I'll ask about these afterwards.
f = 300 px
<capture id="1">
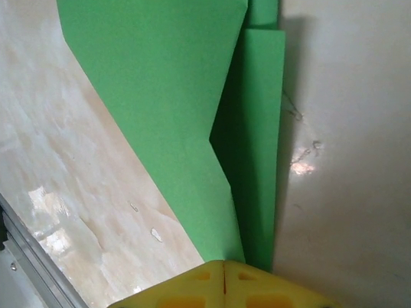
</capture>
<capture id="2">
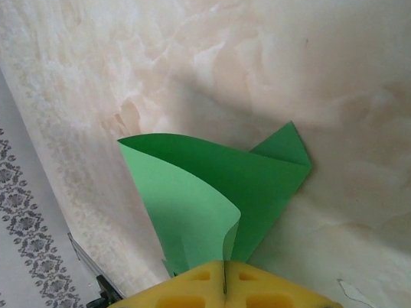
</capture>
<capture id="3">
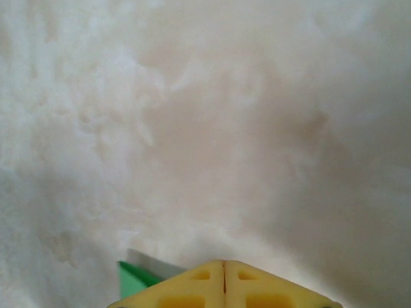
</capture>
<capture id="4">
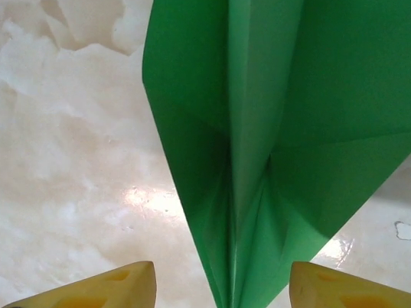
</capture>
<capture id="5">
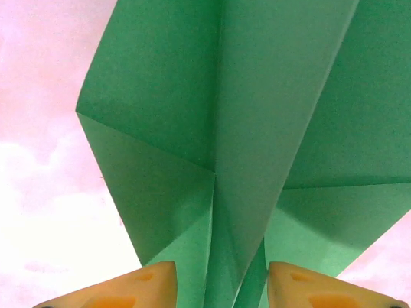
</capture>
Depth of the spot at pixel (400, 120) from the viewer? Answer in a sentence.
Looking through the camera, the spot at pixel (400, 120) is about 3.7 in away.

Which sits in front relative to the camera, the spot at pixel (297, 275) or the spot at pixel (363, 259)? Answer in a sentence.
Measured from the camera, the closer of the spot at pixel (297, 275) and the spot at pixel (363, 259) is the spot at pixel (297, 275).

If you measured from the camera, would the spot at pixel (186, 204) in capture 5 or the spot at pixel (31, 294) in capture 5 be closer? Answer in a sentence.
Of the spot at pixel (186, 204) in capture 5 and the spot at pixel (31, 294) in capture 5, the lower depth value goes to the spot at pixel (186, 204) in capture 5.

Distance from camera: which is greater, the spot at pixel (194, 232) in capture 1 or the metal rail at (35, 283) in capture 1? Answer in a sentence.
When the spot at pixel (194, 232) in capture 1 and the metal rail at (35, 283) in capture 1 are compared by camera distance, the farther is the metal rail at (35, 283) in capture 1.

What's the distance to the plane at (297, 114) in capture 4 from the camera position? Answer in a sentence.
The range from the camera to the plane at (297, 114) in capture 4 is 4.2 in.

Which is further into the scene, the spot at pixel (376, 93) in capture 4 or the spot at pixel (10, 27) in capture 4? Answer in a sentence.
Looking at the spot at pixel (376, 93) in capture 4 and the spot at pixel (10, 27) in capture 4, the one further back is the spot at pixel (10, 27) in capture 4.

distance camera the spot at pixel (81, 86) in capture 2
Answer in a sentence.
The spot at pixel (81, 86) in capture 2 appears at a camera distance of 10.0 in.

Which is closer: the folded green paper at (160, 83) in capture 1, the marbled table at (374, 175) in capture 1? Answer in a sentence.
For the folded green paper at (160, 83) in capture 1 versus the marbled table at (374, 175) in capture 1, closer to the camera is the marbled table.

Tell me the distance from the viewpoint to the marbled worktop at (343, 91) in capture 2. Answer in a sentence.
The marbled worktop at (343, 91) in capture 2 lies at roughly 3.2 in from the camera.

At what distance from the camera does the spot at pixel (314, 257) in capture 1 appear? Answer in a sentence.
Relative to the camera, the spot at pixel (314, 257) in capture 1 sits at a depth of 2.9 in.

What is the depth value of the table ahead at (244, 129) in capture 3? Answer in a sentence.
In camera coordinates, the table ahead at (244, 129) in capture 3 has a depth of 4.3 in.

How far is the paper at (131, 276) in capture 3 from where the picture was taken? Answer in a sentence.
As far as I can tell, the paper at (131, 276) in capture 3 is 6.1 in from the camera.

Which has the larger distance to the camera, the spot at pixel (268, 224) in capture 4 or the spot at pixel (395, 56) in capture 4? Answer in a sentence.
Of the spot at pixel (268, 224) in capture 4 and the spot at pixel (395, 56) in capture 4, the one farther from the camera is the spot at pixel (268, 224) in capture 4.

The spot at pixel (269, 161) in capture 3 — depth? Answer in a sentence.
The spot at pixel (269, 161) in capture 3 appears at a camera distance of 4.0 in.

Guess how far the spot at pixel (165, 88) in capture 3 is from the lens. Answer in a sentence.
The spot at pixel (165, 88) in capture 3 appears at a camera distance of 5.4 in.

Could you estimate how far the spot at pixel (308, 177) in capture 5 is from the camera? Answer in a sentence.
In camera coordinates, the spot at pixel (308, 177) in capture 5 has a depth of 3.6 in.

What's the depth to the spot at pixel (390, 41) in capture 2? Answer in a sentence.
Along the camera's viewing axis, the spot at pixel (390, 41) in capture 2 is 2.7 in out.

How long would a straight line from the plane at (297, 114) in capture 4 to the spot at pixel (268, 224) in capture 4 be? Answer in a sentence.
distance from the plane at (297, 114) in capture 4 to the spot at pixel (268, 224) in capture 4 is roughly 1.7 in

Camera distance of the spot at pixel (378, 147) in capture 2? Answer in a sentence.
The spot at pixel (378, 147) in capture 2 has a depth from the camera of 3.1 in.

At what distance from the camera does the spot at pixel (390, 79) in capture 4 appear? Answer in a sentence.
The range from the camera to the spot at pixel (390, 79) in capture 4 is 3.4 in.

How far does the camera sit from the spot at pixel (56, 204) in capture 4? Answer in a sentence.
Relative to the camera, the spot at pixel (56, 204) in capture 4 sits at a depth of 6.4 in.

